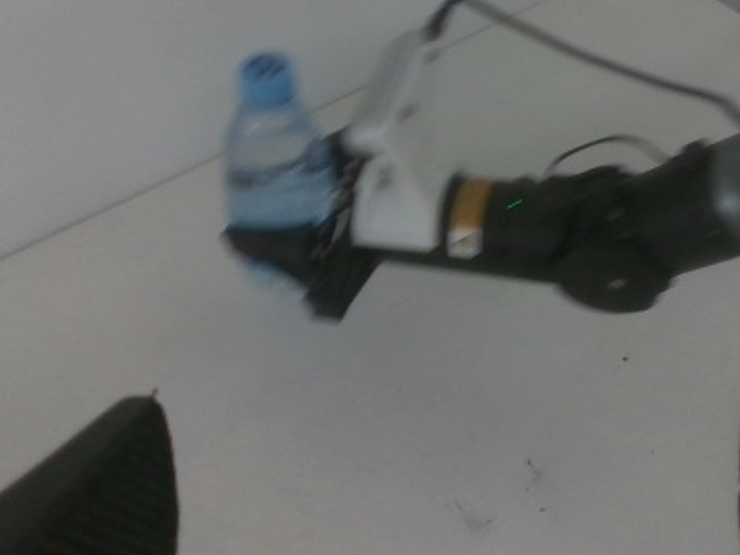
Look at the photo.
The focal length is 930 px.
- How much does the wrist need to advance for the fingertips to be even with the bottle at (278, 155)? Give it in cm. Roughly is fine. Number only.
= 42
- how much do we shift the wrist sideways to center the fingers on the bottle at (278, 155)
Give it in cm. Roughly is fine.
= left 9
